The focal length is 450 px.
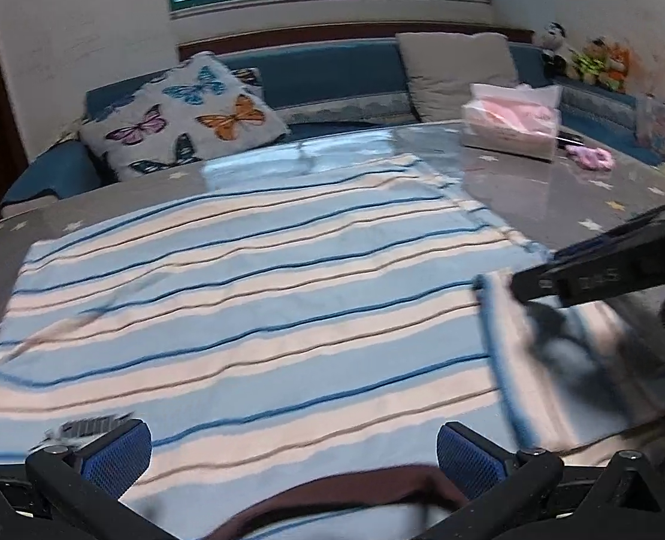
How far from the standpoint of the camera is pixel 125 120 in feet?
4.54

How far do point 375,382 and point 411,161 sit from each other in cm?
32.0

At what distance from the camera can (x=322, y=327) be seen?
26.5cm

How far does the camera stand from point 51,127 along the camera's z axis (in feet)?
5.34

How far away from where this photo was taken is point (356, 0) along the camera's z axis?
2275 mm

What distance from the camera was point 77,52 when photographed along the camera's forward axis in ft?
5.04

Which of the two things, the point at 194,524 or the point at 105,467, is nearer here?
the point at 105,467

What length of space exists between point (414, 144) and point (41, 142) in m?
1.81

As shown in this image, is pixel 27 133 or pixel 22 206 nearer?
pixel 22 206

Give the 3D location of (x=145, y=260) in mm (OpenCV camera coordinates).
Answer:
(-154, -10, 349)

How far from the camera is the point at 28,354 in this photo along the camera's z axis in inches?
9.83

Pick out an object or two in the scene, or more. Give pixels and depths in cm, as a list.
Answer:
- grey star-patterned table [562,194]: 41.8 cm

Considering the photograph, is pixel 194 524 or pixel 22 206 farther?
pixel 22 206

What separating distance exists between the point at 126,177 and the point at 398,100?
4.037 feet

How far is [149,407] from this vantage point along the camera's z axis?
217mm

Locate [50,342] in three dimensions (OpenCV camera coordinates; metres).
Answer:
(-0.194, 0.047, 0.261)

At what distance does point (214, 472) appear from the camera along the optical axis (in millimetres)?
179

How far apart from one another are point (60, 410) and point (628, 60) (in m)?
2.47
